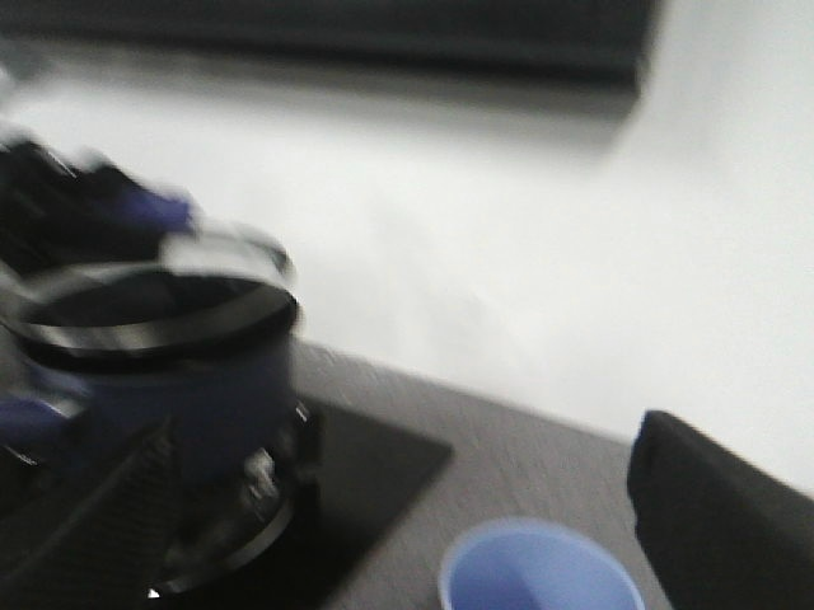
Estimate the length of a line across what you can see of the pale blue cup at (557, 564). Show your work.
True size ~ 8.2 cm
Opposite edges: (441, 564), (621, 564)
Apparent size = 621 - 441 = 180 px
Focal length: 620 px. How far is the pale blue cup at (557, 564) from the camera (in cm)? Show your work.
Distance = focal length * true size / apparent size = 620 * 8.2 / 180 = 28.2 cm
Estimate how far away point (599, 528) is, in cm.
45.0
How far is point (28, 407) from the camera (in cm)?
30.7
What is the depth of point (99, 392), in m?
0.323
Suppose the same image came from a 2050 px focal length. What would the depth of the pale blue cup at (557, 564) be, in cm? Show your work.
Distance = focal length * true size / apparent size = 2050 * 8.2 / 180 = 93.4 cm
